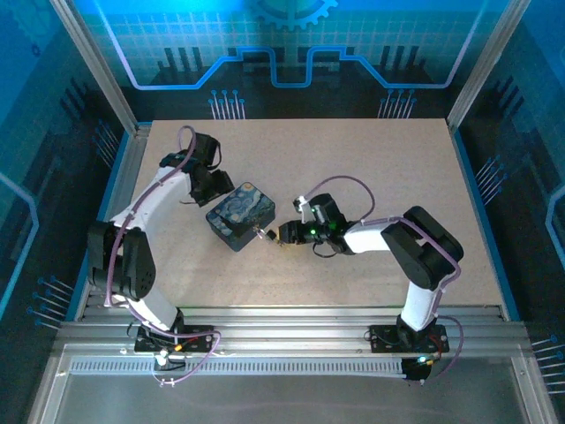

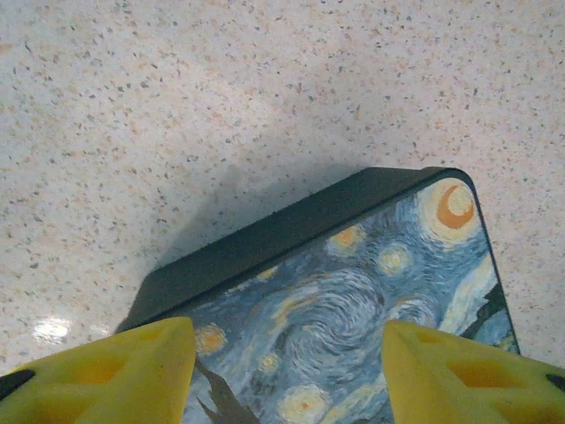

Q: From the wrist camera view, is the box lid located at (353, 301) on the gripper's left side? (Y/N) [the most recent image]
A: N.
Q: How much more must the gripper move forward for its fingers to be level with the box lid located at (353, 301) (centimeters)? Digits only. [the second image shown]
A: 4.8
